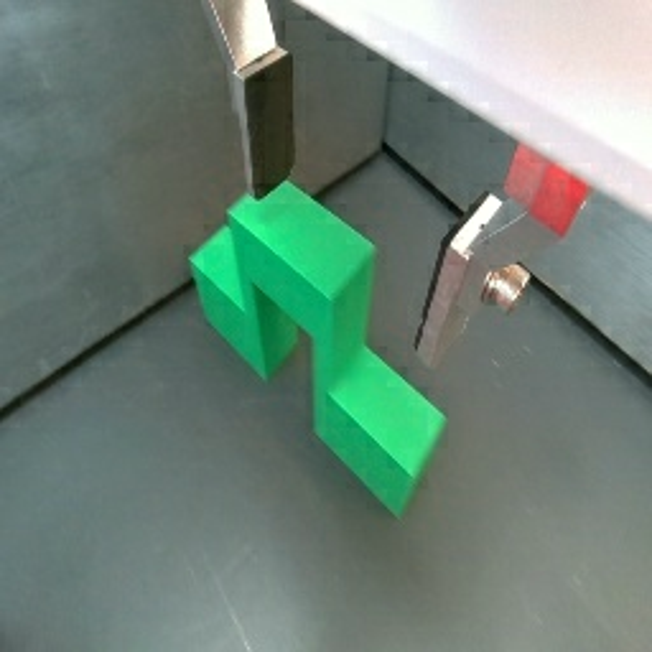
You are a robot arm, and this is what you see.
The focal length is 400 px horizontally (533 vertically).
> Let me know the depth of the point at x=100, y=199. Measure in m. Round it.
0.25 m.
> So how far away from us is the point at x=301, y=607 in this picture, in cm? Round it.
20 cm.
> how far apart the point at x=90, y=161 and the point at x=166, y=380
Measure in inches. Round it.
5 in.
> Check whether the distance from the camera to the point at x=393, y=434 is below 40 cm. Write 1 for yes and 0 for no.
1
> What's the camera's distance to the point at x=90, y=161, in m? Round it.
0.25 m.
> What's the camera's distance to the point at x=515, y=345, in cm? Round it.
27 cm.
